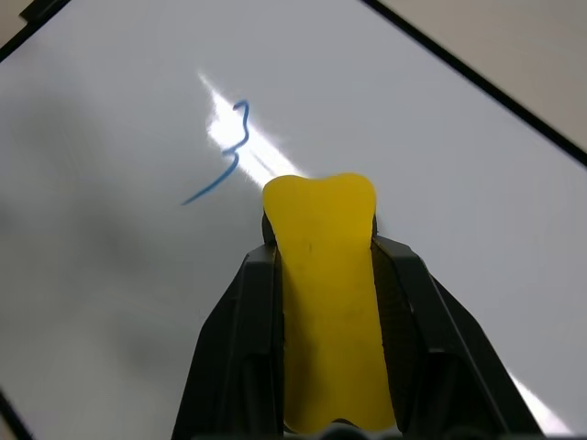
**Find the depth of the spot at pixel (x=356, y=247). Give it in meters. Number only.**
0.096

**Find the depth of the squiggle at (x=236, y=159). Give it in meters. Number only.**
0.137

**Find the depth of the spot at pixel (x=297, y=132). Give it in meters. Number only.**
0.138

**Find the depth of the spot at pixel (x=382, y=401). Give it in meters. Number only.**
0.082

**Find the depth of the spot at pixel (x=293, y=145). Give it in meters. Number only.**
0.137

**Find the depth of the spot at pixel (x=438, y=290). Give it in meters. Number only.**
0.072

